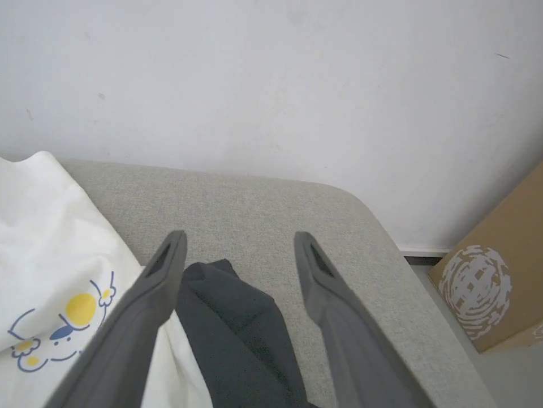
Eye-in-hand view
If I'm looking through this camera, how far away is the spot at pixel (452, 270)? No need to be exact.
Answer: approx. 81 cm
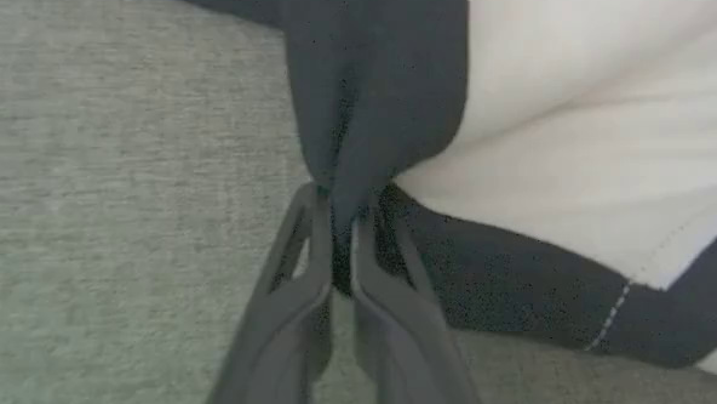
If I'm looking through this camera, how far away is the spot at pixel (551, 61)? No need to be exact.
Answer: approx. 13 cm
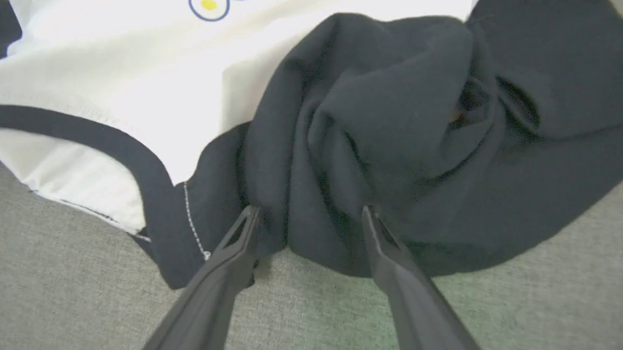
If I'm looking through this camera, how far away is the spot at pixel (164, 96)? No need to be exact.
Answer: approx. 13 cm
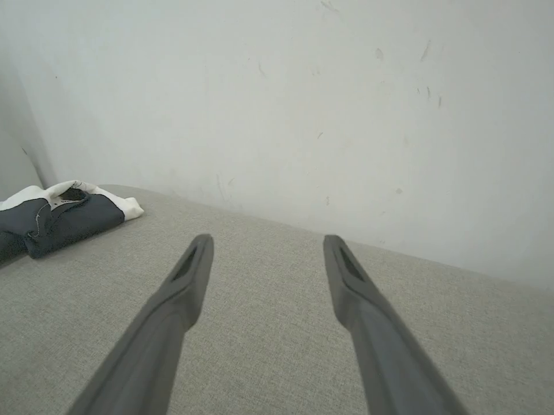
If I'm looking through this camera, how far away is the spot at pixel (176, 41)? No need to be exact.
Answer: approx. 56 cm
